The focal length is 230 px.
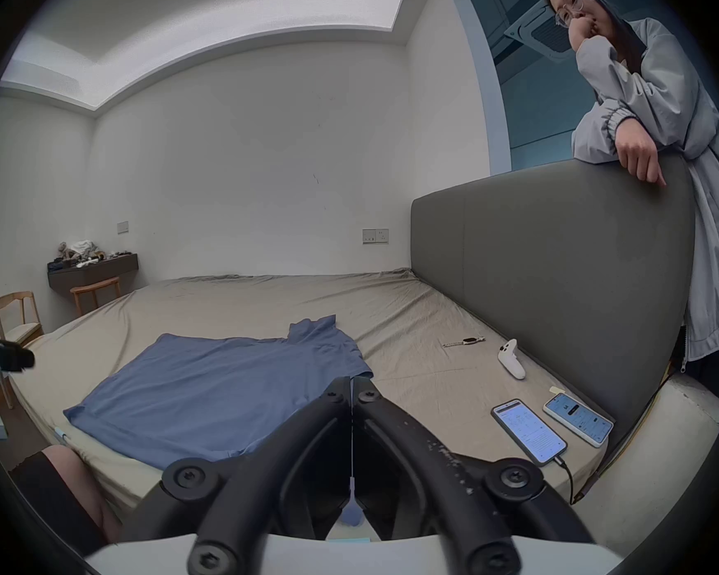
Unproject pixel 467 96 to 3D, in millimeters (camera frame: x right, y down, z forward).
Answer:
(467, -807, 704)

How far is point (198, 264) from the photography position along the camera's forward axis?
147.3cm

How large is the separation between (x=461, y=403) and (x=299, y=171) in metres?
1.53

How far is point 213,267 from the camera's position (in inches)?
58.82

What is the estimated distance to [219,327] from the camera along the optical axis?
2.442 feet

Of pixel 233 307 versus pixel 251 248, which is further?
pixel 251 248

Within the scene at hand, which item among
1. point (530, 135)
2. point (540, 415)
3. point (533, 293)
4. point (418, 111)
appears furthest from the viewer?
point (530, 135)

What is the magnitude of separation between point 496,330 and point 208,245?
1.78 metres

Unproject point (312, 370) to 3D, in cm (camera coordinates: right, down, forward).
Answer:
(-11.2, 20.0, 53.4)

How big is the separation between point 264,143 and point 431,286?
1.43 m

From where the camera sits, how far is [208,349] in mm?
590

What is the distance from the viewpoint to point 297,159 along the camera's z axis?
1368mm

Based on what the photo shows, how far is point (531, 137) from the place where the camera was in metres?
3.53

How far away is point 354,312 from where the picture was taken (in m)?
0.91

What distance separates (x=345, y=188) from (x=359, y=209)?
0.17 m

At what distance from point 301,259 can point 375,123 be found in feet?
3.56

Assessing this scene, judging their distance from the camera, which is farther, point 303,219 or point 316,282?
point 303,219

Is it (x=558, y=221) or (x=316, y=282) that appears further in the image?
(x=316, y=282)

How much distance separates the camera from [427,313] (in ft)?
2.87

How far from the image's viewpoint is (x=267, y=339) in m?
0.68

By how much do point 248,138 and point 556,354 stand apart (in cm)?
192.4

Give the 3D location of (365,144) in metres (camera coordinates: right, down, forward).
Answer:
(0.042, -0.960, 1.385)

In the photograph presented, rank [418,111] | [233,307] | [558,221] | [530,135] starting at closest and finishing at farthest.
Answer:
[558,221] < [233,307] < [418,111] < [530,135]
